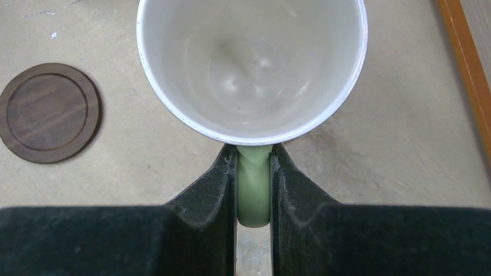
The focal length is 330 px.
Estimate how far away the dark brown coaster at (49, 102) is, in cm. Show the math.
Actual size ≈ 9.1 cm
Edge pixels: (0, 137), (96, 89)
Apparent size = √((96 - 0)² + (137 - 89)²) = 107 px
Depth = focal length × actual size / apparent size = 330 × 9.1 / 107 = 28.1 cm
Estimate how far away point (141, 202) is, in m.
0.286
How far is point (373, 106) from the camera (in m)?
0.313
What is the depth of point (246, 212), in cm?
12.7
